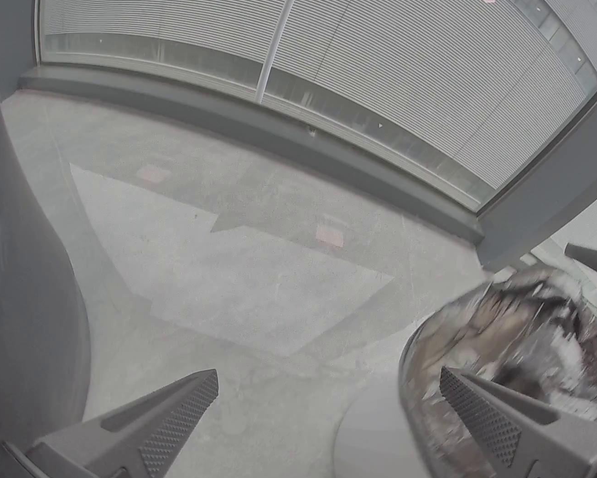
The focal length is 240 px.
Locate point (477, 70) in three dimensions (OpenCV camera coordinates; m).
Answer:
(0.346, -0.349, 0.338)

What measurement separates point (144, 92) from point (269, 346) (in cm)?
54.5

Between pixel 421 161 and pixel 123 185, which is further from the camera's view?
pixel 421 161

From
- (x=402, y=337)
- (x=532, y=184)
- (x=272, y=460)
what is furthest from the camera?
(x=532, y=184)

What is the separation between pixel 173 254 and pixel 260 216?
0.462ft

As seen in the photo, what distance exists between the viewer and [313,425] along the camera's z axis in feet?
0.703

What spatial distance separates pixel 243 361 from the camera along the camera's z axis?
23.8 cm

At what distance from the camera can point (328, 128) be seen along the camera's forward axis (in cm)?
50.5

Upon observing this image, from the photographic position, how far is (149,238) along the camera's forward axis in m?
0.289

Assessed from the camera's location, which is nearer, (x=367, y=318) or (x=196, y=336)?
(x=196, y=336)

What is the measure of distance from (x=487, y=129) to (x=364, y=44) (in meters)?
0.330

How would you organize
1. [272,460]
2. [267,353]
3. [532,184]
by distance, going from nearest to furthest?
[272,460] < [267,353] < [532,184]

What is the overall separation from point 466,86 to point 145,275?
64.3 centimetres

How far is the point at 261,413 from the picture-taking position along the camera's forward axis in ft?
0.685

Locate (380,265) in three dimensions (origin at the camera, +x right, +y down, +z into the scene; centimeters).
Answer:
(14.0, 4.5, 39.3)

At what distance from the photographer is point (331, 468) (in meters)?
0.185

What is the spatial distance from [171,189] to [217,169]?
9.1cm

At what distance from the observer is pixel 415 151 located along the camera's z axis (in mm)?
501

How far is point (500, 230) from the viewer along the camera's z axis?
48.1 centimetres

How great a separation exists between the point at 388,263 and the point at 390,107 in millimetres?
329

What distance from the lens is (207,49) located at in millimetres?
413

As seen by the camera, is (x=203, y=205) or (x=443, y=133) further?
(x=443, y=133)

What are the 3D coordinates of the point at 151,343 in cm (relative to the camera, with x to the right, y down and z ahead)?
(-15.7, 10.6, 21.8)
